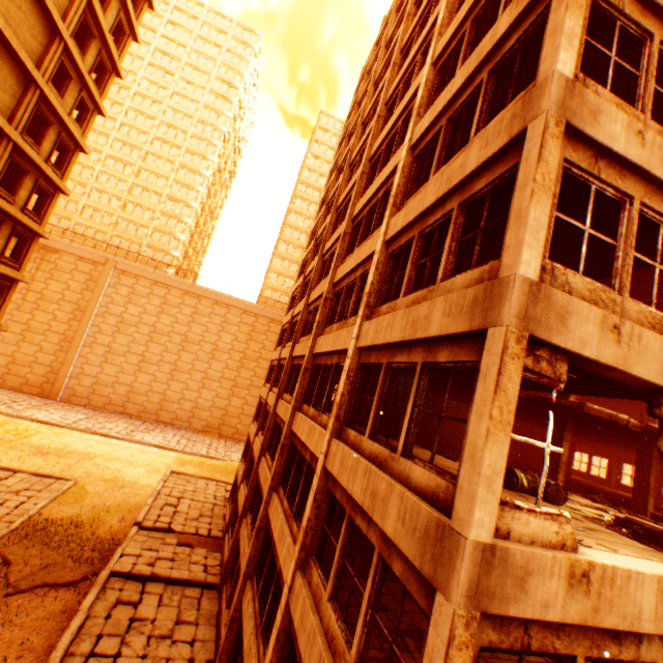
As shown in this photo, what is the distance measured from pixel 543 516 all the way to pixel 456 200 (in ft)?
17.0

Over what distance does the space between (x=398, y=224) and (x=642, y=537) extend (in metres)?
14.2

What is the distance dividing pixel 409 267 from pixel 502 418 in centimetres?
429

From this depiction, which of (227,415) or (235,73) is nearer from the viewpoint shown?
(227,415)

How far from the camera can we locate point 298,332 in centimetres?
1833

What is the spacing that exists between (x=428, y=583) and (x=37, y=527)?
22.8 metres

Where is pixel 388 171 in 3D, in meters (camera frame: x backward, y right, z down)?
(-10.95, 1.90, -5.28)

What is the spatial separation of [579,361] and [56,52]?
83.5ft

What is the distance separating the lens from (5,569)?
560 inches

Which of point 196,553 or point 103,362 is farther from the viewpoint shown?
point 103,362

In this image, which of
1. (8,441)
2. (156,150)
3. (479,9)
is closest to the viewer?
(479,9)

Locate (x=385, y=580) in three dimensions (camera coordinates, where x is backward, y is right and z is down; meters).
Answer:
(-8.32, 1.37, 6.25)

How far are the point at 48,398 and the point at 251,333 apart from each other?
24.9 m

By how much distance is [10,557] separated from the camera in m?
14.6

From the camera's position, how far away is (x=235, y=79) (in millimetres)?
59656

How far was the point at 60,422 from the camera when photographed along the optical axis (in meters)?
32.0

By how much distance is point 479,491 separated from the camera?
139 inches

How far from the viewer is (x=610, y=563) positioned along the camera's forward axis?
3.97 metres

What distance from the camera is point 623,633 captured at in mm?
4039

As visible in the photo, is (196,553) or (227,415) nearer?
(196,553)

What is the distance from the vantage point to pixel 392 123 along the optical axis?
12703 mm

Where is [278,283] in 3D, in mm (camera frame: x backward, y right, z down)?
(-58281, -9380, -8469)

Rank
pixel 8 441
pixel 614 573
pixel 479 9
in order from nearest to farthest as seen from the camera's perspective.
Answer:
1. pixel 614 573
2. pixel 479 9
3. pixel 8 441
